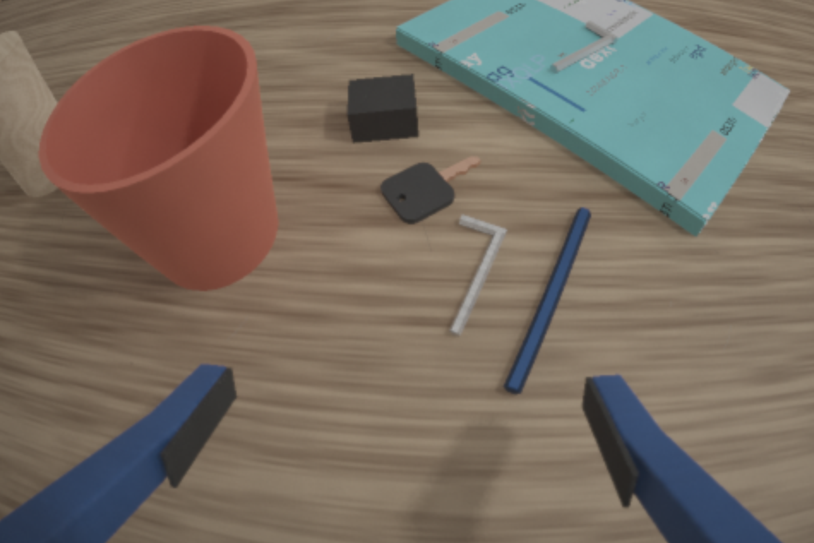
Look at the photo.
- How far must I push the gripper forward so the fingertips line up with the hex key located at [480, 271]?
a. 11 centimetres
b. 4 centimetres
c. 7 centimetres
d. 2 centimetres
- c.
- Sideways and up-down adjustment to point the claw at the hex key located at [480, 271]?
a. left: 2 centimetres, up: 1 centimetre
b. right: 2 centimetres, up: 1 centimetre
- b.
- To get my fingers lined up with the hex key located at [588, 48], which way and how far do I move sideways?
a. right: 9 centimetres
b. left: 9 centimetres
- a.
- I'm teleoperating. How do I nudge the gripper in its own frame to get to pixel [76, 26]?
a. right: 30 centimetres, down: 15 centimetres, forward: 24 centimetres
b. left: 30 centimetres, down: 15 centimetres, forward: 24 centimetres
c. right: 30 centimetres, up: 15 centimetres, forward: 24 centimetres
d. left: 30 centimetres, up: 15 centimetres, forward: 24 centimetres
- d.
- From the wrist camera view, is the driver bit on the gripper's left side?
a. Yes
b. No
- b.
